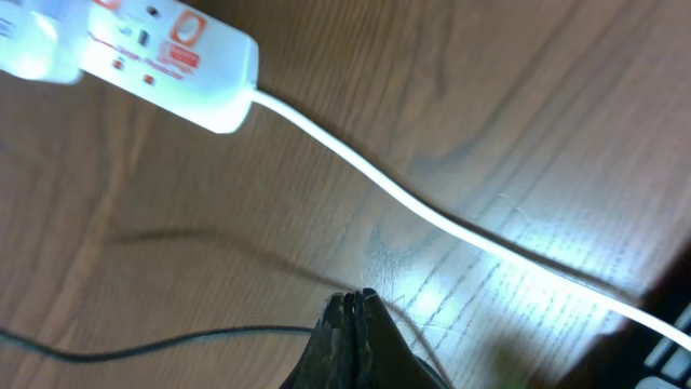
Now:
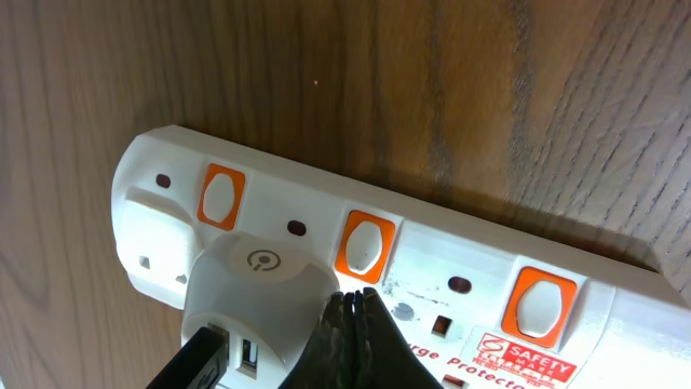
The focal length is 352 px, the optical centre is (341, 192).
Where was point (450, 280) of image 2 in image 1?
[147, 7]
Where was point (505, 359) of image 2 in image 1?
[170, 56]
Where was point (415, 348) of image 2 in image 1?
[126, 50]
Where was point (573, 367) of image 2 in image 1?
[200, 58]
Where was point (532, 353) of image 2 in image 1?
[183, 51]
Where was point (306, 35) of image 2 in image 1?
out of view
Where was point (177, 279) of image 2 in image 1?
out of view
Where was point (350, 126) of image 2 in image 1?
out of view
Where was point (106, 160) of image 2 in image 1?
out of view
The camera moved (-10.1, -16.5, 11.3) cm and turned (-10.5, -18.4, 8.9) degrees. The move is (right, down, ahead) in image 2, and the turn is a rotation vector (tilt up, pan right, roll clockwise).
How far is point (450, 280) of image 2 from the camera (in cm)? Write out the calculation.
In image 1: (147, 7)
Lens distortion: small
With the camera's turn undone = (147, 7) rotated by (10.5, 18.4, -8.9) degrees = (234, -28)
Shift in y = -28 − 280 = -308 px
Pixels from centre = -28 − 192 = -220 px
Depth = (focal length × move down − pixels from centre × move ahead) ÷ shift = (352 × (-16.5) − (-220) × 11.3) ÷ (-308) = (-5808 − (-2486)) ÷ (-308) = -3322 ÷ (-308) = 10.8 cm
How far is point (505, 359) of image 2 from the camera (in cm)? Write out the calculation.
In image 1: (170, 56)
Lens distortion: small
With the camera's turn undone = (170, 56) rotated by (10.5, 18.4, -8.9) degrees = (264, 15)
Shift in y = 15 − 359 = -344 px
Pixels from centre = 15 − 192 = -177 px
Depth = (focal length × move down − pixels from centre × move ahead) ÷ shift = (352 × (-16.5) − (-177) × 11.3) ÷ (-344) = (-5808 − (-2000.1)) ÷ (-344) = -3807.9 ÷ (-344) = 11.1 cm
